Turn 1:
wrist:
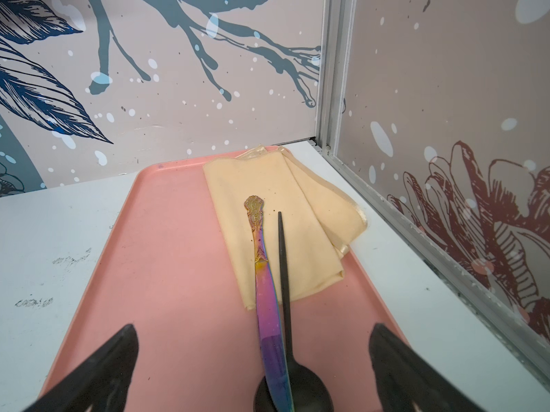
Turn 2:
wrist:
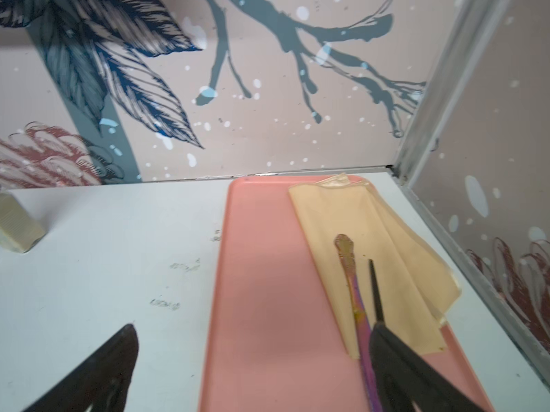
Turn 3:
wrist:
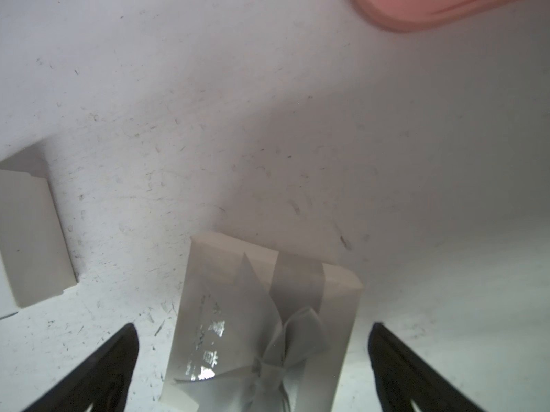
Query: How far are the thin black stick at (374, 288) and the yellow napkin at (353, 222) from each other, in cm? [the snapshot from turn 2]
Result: distance from the thin black stick at (374, 288) to the yellow napkin at (353, 222) is roughly 11 cm
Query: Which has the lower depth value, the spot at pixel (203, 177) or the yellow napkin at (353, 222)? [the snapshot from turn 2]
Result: Measured from the camera, the closer of the spot at pixel (203, 177) and the yellow napkin at (353, 222) is the yellow napkin at (353, 222).
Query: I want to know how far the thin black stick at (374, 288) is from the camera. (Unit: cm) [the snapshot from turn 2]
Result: From the look of it, the thin black stick at (374, 288) is 31 cm from the camera.
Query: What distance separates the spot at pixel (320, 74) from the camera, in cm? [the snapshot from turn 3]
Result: Seen from the camera, the spot at pixel (320, 74) lies at a depth of 13 cm.
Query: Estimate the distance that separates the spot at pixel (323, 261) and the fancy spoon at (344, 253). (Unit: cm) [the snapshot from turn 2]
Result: From the spot at pixel (323, 261) to the fancy spoon at (344, 253) it is 3 cm.
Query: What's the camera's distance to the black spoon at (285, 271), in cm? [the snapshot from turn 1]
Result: From the look of it, the black spoon at (285, 271) is 23 cm from the camera.
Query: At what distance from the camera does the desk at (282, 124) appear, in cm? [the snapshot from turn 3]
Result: From the lens, the desk at (282, 124) is about 13 cm away.
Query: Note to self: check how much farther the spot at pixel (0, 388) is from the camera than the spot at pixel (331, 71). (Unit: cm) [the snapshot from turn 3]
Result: The distance from the camera to the spot at pixel (0, 388) exceeds that to the spot at pixel (331, 71) by 2 cm.
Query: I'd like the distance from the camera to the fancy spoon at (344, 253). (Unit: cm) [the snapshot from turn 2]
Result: The depth of the fancy spoon at (344, 253) is 34 cm.
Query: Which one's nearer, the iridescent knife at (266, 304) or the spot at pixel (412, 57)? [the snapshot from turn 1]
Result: Looking at the iridescent knife at (266, 304) and the spot at pixel (412, 57), what sits nearer the lens is the iridescent knife at (266, 304).
